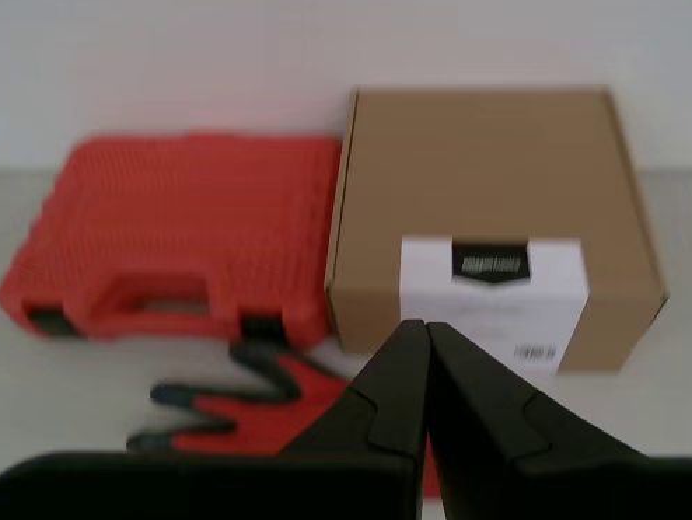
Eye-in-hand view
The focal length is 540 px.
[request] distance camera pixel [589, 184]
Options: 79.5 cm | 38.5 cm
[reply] 38.5 cm
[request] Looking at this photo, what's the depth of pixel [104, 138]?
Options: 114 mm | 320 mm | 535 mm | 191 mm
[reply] 535 mm
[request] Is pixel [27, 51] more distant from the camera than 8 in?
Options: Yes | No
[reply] Yes
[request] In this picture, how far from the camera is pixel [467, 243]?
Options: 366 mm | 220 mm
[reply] 366 mm
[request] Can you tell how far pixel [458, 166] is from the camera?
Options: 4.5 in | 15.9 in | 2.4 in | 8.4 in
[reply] 15.9 in
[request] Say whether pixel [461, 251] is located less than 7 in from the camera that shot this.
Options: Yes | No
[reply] No
